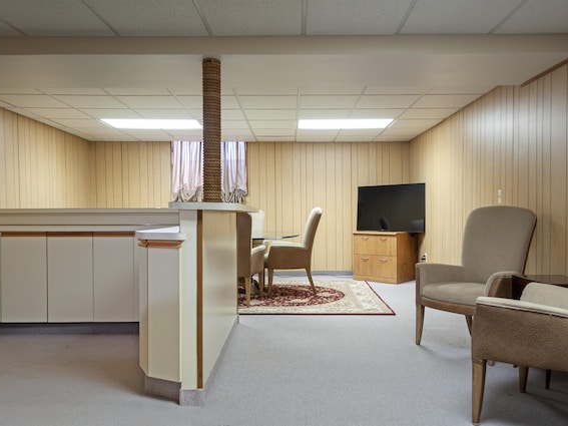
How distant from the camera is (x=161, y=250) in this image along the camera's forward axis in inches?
78.3

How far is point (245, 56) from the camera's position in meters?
2.86

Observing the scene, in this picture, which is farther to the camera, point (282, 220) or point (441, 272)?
point (282, 220)

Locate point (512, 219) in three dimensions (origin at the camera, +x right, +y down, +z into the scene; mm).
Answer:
(1791, 47, 2890)

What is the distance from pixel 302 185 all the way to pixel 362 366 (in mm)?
4350

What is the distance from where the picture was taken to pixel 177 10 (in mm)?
2456

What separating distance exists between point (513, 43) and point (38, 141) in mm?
5603

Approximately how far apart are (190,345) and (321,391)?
0.78 meters

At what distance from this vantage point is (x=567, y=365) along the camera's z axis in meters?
1.55

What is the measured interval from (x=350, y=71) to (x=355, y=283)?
3.37 meters

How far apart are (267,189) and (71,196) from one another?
10.2 feet

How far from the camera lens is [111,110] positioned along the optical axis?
460 centimetres

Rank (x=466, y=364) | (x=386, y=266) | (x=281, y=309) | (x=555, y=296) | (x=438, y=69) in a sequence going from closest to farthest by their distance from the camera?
(x=555, y=296), (x=466, y=364), (x=438, y=69), (x=281, y=309), (x=386, y=266)

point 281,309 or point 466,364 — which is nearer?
point 466,364

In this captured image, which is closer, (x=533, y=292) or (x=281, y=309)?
(x=533, y=292)

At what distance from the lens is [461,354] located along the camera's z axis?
267cm

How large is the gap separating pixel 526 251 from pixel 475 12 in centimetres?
172

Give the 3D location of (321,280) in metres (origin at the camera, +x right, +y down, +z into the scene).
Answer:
(0.59, 1.05, 5.89)

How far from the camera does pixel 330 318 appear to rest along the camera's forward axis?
3.65 metres

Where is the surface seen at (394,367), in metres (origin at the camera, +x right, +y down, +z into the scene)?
(0.73, 1.01, 2.45)

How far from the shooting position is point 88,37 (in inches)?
111

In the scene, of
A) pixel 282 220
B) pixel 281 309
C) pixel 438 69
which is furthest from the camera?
pixel 282 220

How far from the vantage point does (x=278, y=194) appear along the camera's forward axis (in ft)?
21.6
